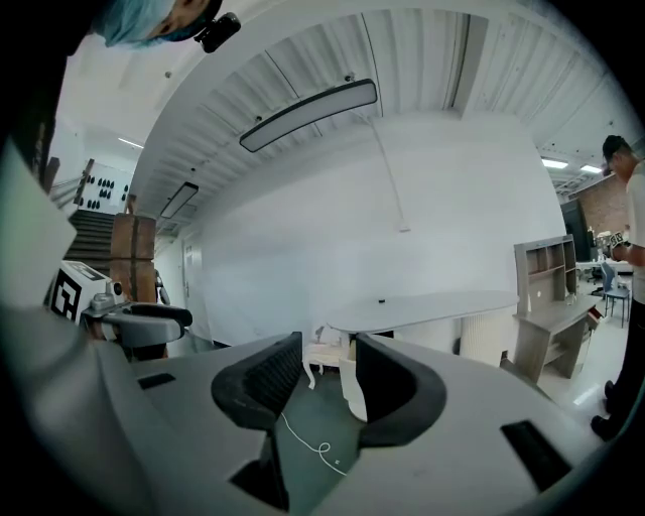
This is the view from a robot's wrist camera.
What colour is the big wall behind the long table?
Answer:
White
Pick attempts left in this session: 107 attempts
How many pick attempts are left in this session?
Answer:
107 attempts
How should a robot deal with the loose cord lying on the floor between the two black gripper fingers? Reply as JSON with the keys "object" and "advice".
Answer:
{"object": "loose cord", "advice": "Grip it gently and lift it slowly, without yanking, in case the other end is attached to something."}
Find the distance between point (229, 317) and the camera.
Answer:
Around 1.87 metres
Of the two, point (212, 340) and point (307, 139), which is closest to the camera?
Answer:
Point (307, 139)
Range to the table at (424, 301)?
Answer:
Around 0.90 metres
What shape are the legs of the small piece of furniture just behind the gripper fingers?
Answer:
The legs are curved.
